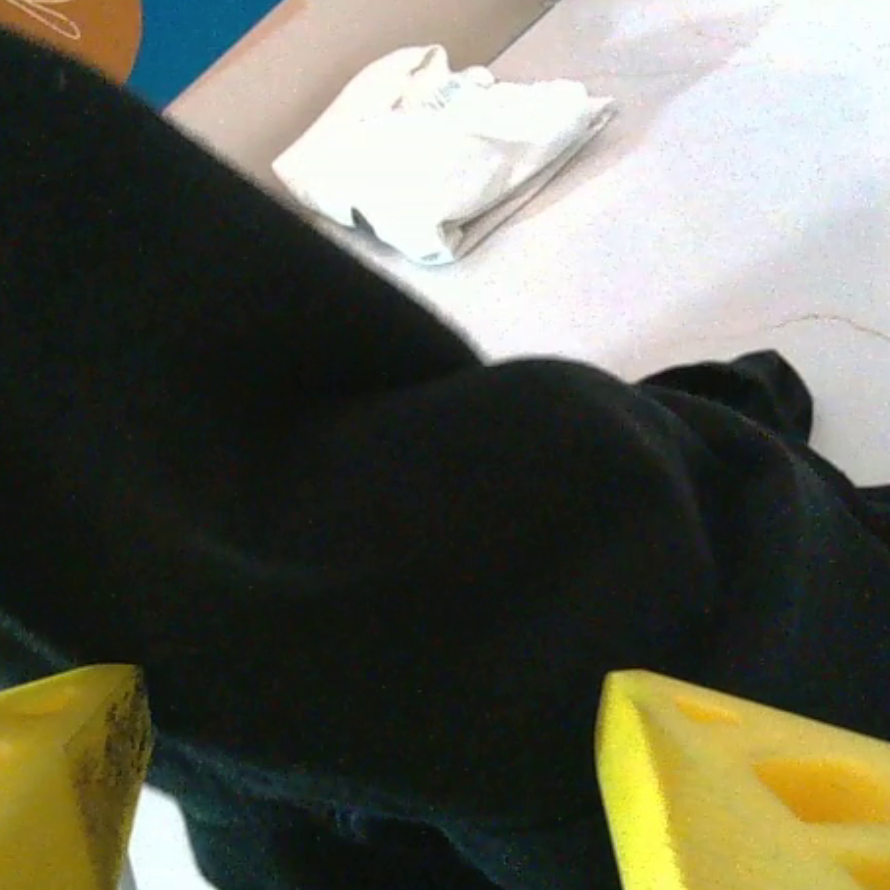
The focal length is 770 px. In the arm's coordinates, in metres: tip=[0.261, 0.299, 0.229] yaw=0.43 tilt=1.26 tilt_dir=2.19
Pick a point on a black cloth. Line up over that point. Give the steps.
Black cloth: pixel (381, 655)
Where the gripper would land: (378, 708)
Gap right in the image ~ 0.002 m
Gap up in the image ~ 0.006 m
Image right, in the arm's axes = (cos(yaw), sin(yaw)) = (cos(0.43), sin(0.43)) = (0.909, 0.417)
Image up, in the arm's axes = (-sin(yaw), cos(yaw)) = (-0.417, 0.909)
Move = gap right * image right + gap up * image up = 0.002 * (0.909, 0.417) + 0.006 * (-0.417, 0.909) = (-0.001, 0.006) m
Goal = tip + move = (0.261, 0.299) + (-0.001, 0.006) = (0.260, 0.305) m
Distance to move = sqrt((-0.001)**2 + 0.006**2) = 0.006 m
Lined up already (within 0.02 m)? 0.006 < 0.02, so yes
